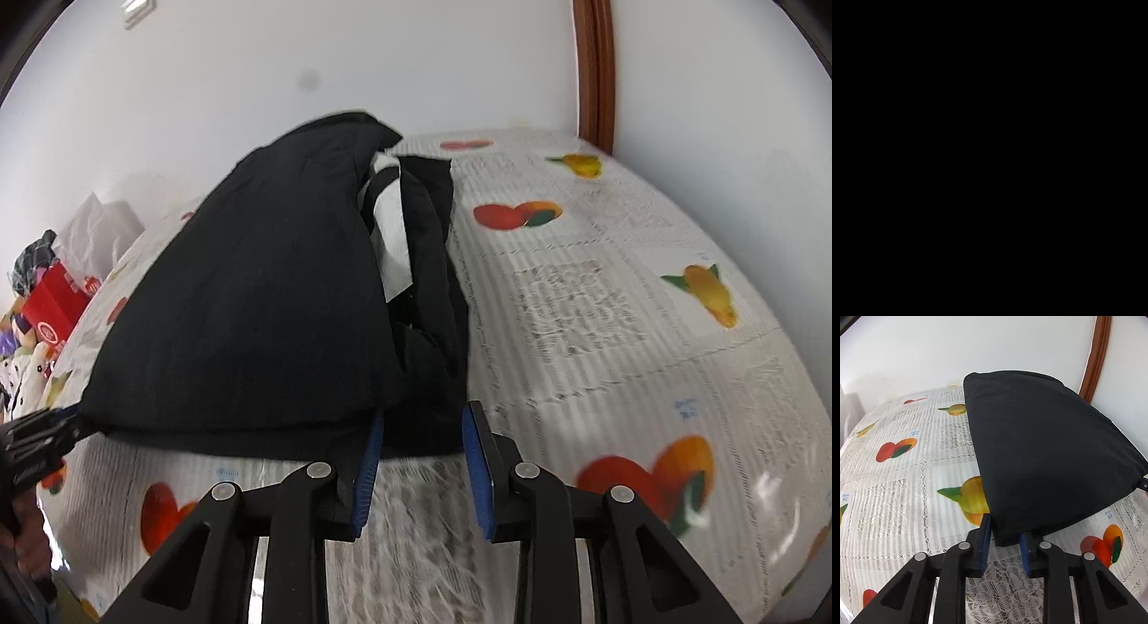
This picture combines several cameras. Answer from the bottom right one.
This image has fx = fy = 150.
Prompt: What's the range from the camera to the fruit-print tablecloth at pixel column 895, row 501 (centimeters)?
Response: about 18.7cm

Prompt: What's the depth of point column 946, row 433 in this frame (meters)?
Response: about 0.308m

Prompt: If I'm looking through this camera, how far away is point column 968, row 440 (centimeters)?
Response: about 29.3cm

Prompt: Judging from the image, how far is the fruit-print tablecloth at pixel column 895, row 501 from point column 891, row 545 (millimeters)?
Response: about 73mm

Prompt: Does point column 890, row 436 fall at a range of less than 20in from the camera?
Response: yes

